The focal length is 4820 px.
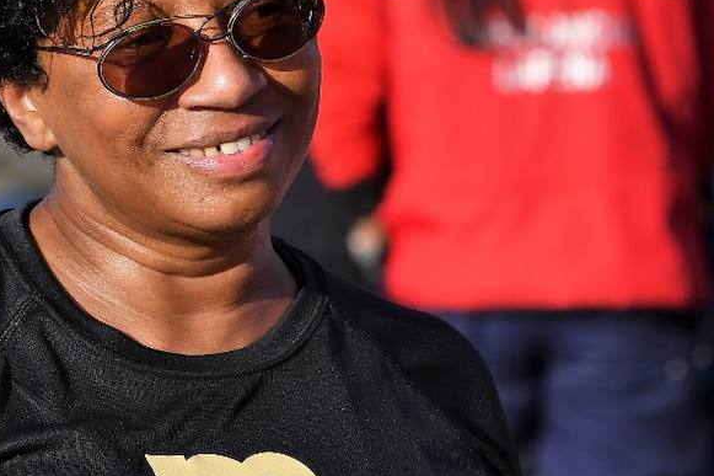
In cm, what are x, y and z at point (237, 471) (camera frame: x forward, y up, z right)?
(439, -21, -11)

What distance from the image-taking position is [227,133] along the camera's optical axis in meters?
4.52

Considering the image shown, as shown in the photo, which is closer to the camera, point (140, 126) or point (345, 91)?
point (140, 126)

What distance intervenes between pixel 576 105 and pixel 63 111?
164 inches

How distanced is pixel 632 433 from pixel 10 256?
4.33 m

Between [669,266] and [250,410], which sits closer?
[250,410]

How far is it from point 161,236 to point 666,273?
13.9 ft

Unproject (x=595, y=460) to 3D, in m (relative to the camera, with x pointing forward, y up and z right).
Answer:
(8.89, -0.41, 0.44)

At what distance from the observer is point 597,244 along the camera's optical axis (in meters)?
8.72

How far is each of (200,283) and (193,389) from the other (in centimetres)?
20

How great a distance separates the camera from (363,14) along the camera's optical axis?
29.6ft

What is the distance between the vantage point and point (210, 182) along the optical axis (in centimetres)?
453

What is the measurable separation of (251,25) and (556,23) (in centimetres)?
431

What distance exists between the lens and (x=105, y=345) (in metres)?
4.48

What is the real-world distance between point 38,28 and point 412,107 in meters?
4.44

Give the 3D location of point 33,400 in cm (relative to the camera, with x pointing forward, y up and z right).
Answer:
(438, -15, -29)

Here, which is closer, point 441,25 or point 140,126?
point 140,126

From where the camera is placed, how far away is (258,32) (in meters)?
4.46

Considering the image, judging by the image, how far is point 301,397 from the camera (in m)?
4.59

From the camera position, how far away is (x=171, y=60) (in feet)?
14.6

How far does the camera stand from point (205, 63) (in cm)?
445
